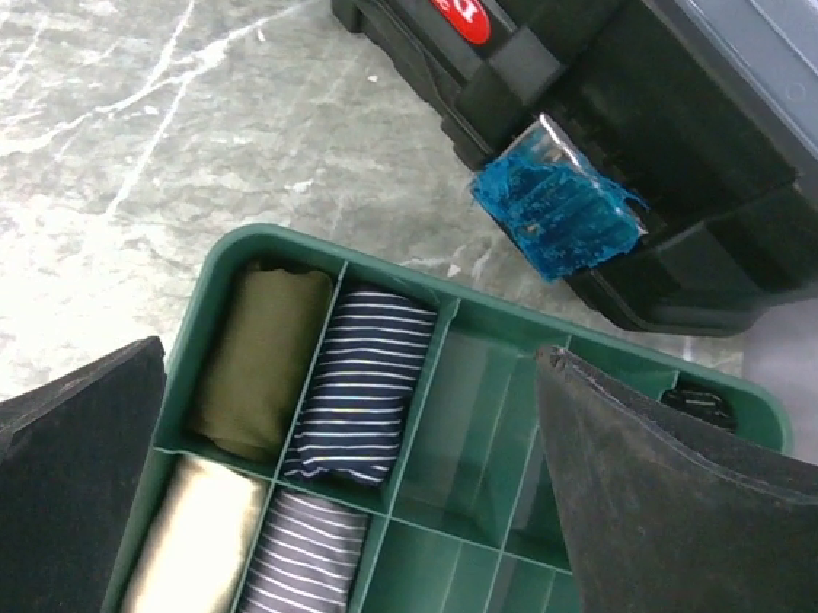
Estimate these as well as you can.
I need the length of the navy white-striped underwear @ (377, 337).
About 97 mm, I think.
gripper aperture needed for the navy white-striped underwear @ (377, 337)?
Approximately 53 mm.
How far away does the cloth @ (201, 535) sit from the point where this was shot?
312 mm or so.
